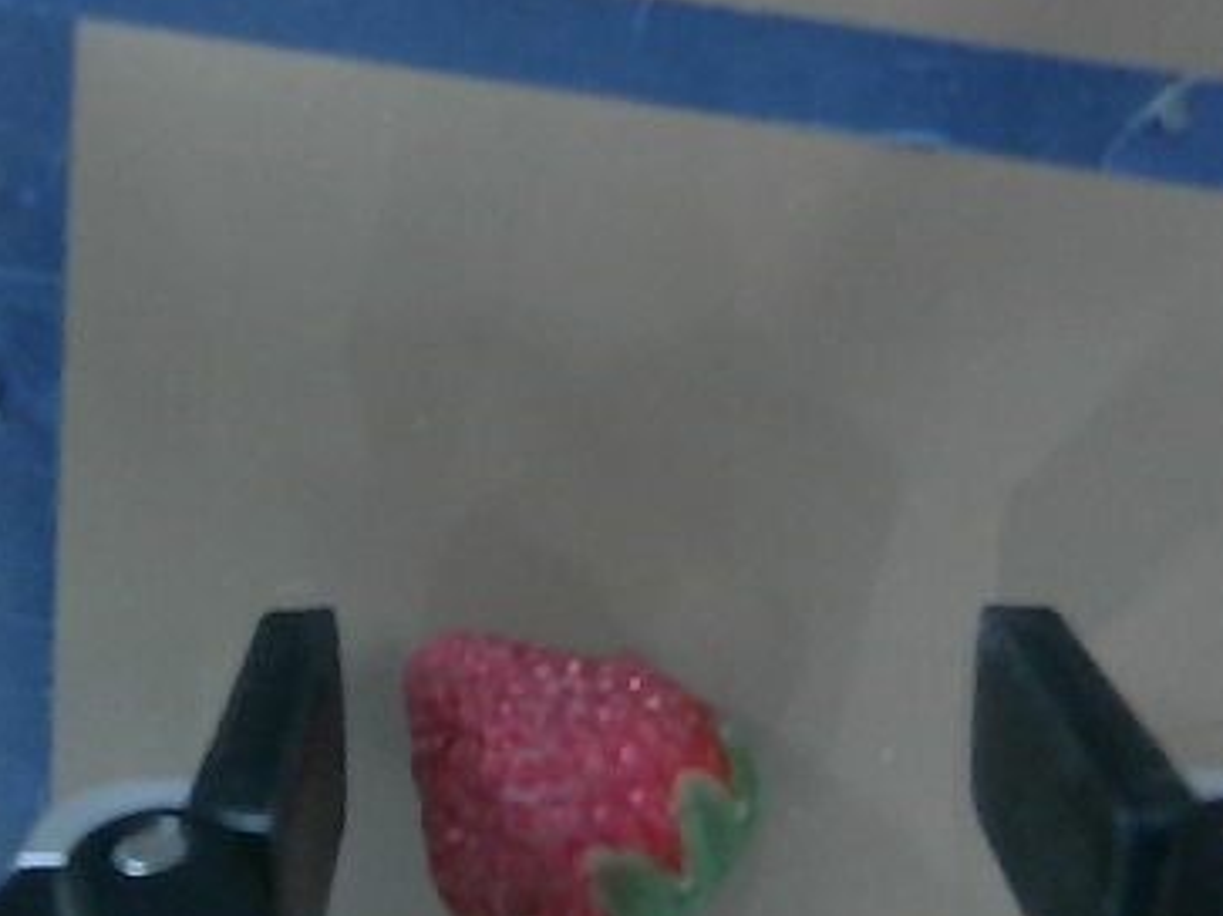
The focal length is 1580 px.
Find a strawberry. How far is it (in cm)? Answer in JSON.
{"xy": [591, 803], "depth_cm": 15.0}
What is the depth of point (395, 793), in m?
0.170
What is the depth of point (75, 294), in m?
0.147
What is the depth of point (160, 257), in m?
0.146
